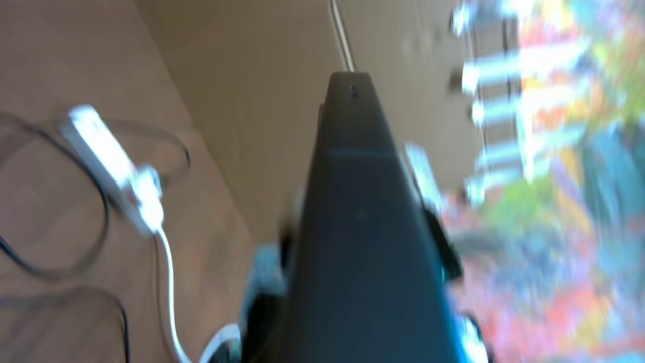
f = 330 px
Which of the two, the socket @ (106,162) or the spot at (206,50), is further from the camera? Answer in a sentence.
Depth comparison of the socket @ (106,162) and the spot at (206,50): the farther is the spot at (206,50).
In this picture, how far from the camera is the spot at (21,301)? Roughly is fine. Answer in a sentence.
Seen from the camera, the spot at (21,301) lies at a depth of 34 centimeters.
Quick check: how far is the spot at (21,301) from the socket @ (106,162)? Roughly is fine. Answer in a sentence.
In the real scene, the spot at (21,301) and the socket @ (106,162) are separated by 21 centimeters, point to point.
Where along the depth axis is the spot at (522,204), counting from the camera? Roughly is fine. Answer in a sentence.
Measured from the camera, the spot at (522,204) is 104 centimeters away.
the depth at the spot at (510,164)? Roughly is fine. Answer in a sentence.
The z-distance from the camera to the spot at (510,164) is 98 centimeters.
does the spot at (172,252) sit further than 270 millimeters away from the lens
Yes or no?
yes
